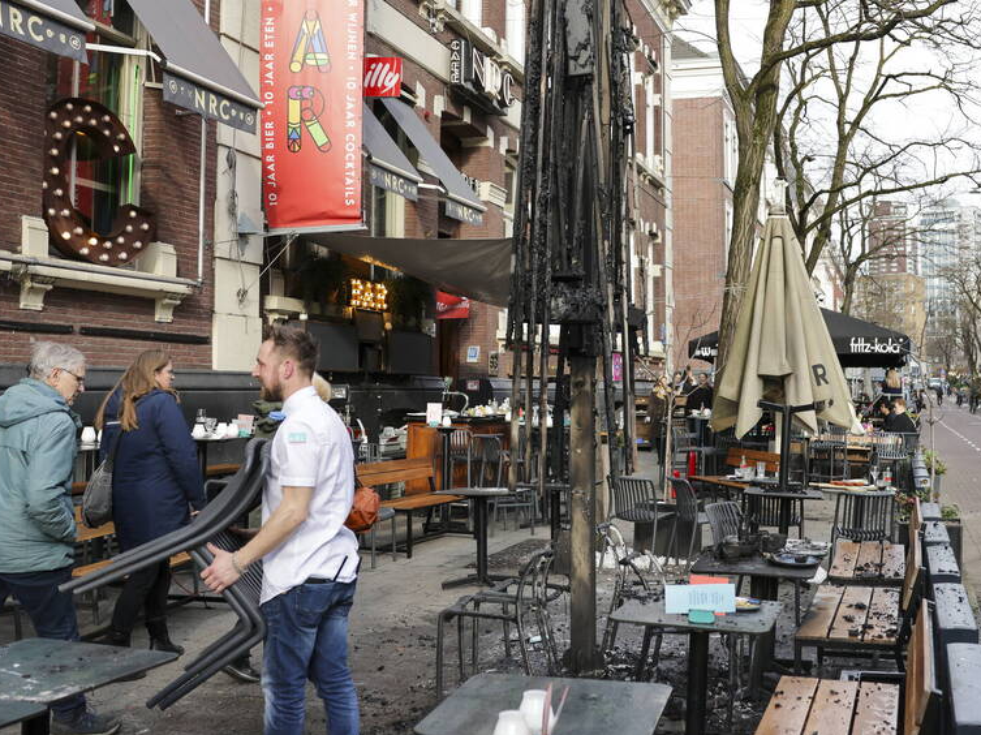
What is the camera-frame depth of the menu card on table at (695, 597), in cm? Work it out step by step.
Edge pixels: (663, 599), (735, 598)
True size across the line of sight ≈ 33.8 cm
Size in pixels = √((735 − 663)² + (599 − 598)²) = 72 px
Focal length ≈ 1090 px
Depth = focal length × true size / size in pixels = 1090 × 33.8 / 72 = 511.7 cm
